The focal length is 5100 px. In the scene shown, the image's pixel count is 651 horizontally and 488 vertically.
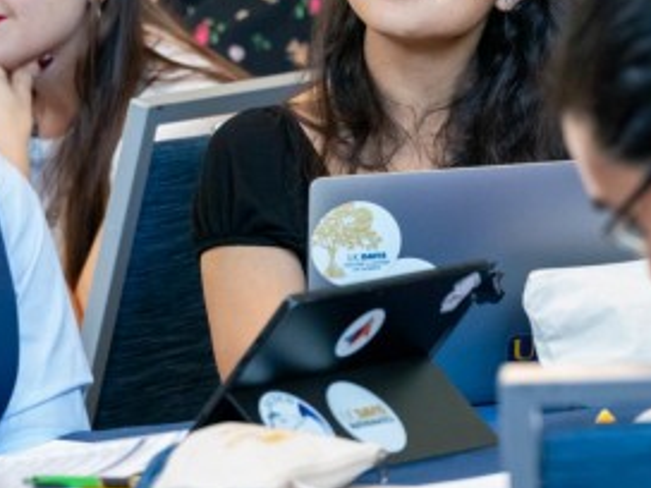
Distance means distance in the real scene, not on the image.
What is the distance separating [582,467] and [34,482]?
1585 millimetres

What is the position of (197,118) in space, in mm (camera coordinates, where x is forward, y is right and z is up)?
(6594, -166, 163)

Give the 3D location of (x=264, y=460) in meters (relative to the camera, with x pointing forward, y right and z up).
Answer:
(4.50, -0.05, -0.19)

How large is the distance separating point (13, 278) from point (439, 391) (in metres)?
0.73

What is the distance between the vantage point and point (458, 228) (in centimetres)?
554

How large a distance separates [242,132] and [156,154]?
146 millimetres

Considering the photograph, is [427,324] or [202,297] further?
[202,297]

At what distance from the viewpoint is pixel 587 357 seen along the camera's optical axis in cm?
529

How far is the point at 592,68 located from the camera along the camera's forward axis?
402 cm

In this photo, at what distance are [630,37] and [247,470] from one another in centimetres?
70

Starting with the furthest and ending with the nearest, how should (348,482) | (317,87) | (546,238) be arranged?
(317,87)
(546,238)
(348,482)

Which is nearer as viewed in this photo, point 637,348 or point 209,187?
point 637,348

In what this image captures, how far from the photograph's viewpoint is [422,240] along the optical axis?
18.1ft

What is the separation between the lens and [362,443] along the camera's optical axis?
15.5 feet

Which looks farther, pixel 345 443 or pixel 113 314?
pixel 113 314

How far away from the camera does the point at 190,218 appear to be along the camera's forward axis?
6.65 m

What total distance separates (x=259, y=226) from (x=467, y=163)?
0.30m

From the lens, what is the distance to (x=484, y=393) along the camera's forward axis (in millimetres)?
5733

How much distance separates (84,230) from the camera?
23.6 feet

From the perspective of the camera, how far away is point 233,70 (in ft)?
24.9

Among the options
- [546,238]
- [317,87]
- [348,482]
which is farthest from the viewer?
[317,87]

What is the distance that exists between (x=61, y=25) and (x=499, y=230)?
6.58 feet

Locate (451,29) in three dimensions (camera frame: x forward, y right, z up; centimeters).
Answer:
(657, 16, 28)
